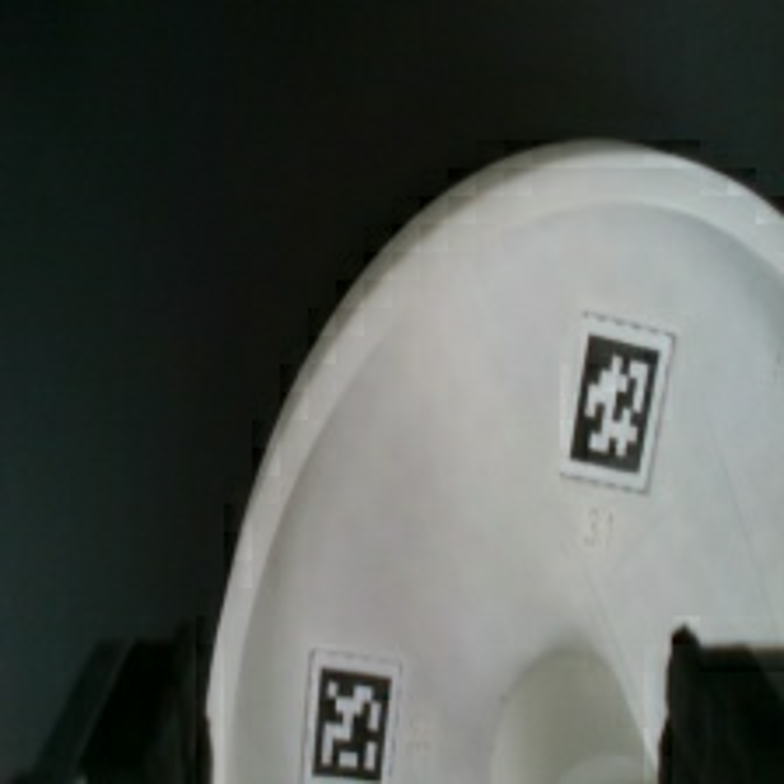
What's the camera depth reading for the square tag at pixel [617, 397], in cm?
I'd estimate 14 cm.
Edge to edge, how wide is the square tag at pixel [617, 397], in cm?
2 cm
